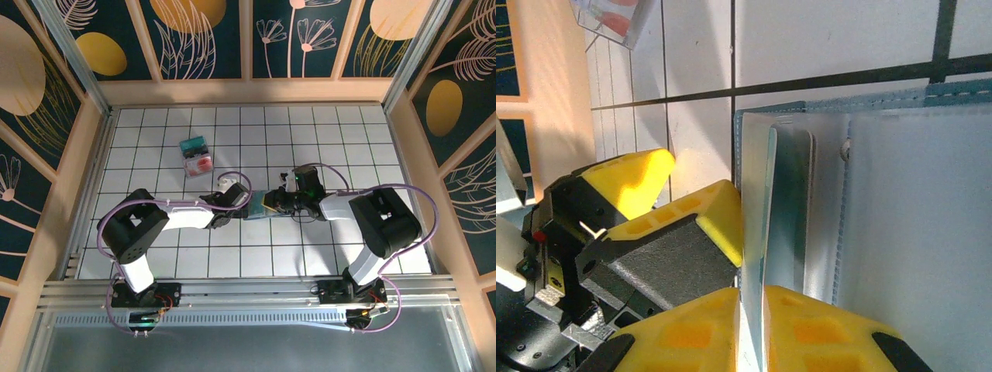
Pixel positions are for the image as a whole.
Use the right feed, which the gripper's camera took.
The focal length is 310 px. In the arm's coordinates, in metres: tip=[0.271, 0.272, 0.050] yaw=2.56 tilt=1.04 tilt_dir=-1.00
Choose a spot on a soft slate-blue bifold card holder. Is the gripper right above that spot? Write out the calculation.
Soft slate-blue bifold card holder: pixel (915, 233)
Going straight down, the gripper lands at: (819, 279)
Gap right in the picture ≈ 0.032 m
Gap up in the picture ≈ 0.022 m
Picture right, in the arm's axes = (cos(yaw), sin(yaw)) = (cos(2.56), sin(2.56)) = (-0.836, 0.549)
Picture up, in the arm's axes = (-sin(yaw), cos(yaw)) = (-0.549, -0.836)
Move = gap right × picture right + gap up × picture up = 0.032 × (-0.836, 0.549) + 0.022 × (-0.549, -0.836) = (-0.039, -0.001) m
Goal = tip + move = (0.271, 0.272) + (-0.039, -0.001) = (0.232, 0.271) m
Length of the move = √((-0.039)² + (-0.001)²) = 0.039 m
Lined up (within 0.02 m)? 0.039 ≥ 0.02, so no
